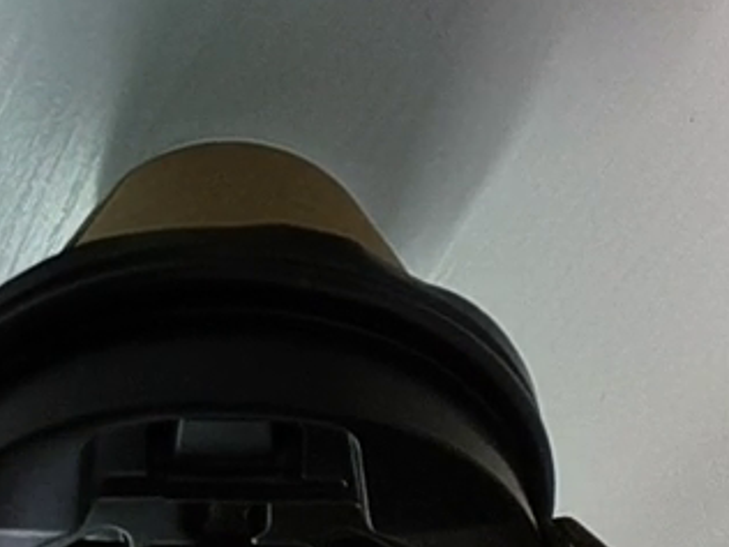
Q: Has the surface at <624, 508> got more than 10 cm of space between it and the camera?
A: Yes.
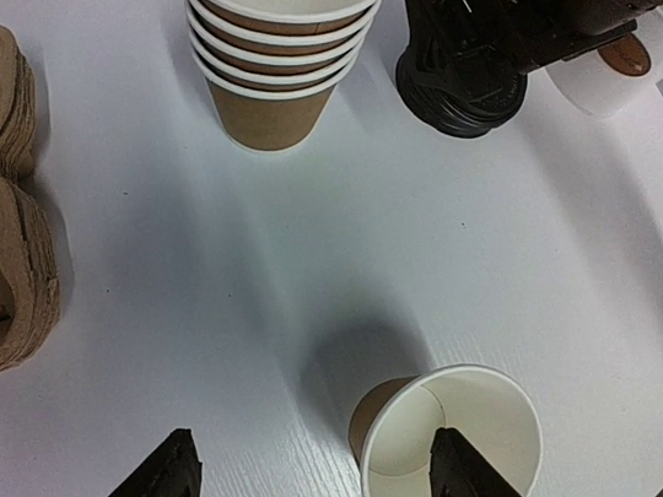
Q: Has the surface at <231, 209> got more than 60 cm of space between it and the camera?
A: No.
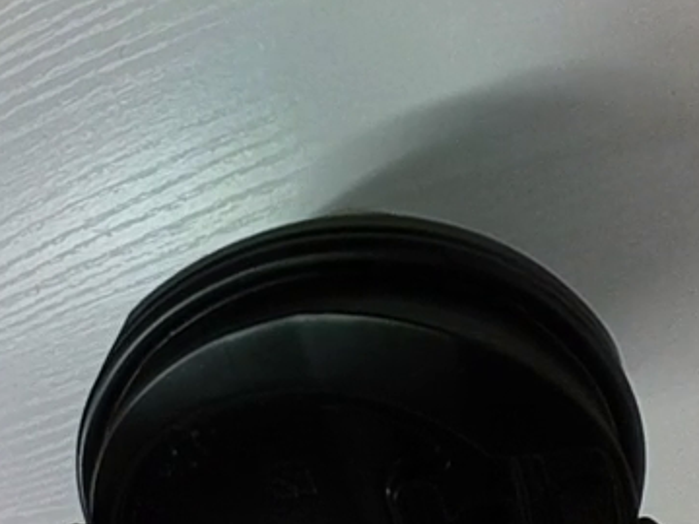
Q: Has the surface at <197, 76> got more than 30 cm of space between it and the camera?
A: No.
